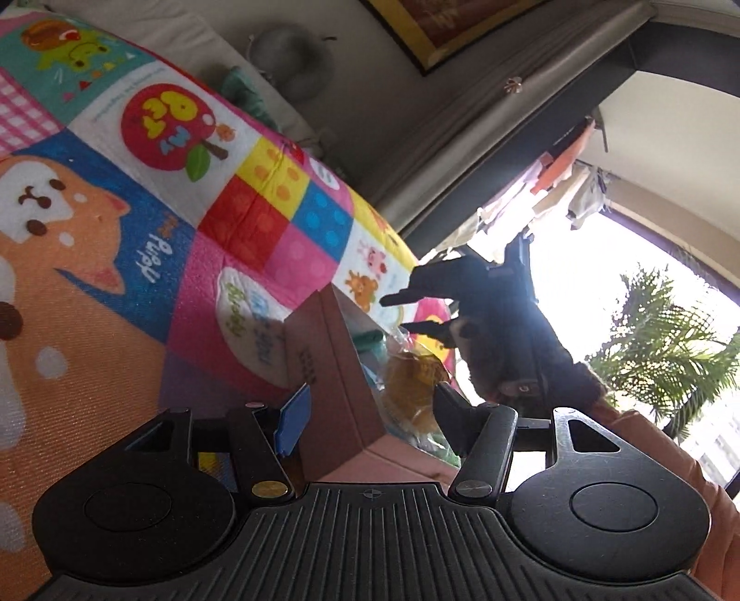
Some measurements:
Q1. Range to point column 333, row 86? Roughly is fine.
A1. Roughly 1.10 meters.

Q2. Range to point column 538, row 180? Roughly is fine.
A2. Roughly 1.74 meters.

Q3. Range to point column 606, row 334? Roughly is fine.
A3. Roughly 1.82 meters.

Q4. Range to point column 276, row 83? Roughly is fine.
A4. Roughly 0.95 meters.

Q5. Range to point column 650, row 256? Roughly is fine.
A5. Roughly 1.92 meters.

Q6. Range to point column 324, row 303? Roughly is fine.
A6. Roughly 0.32 meters.

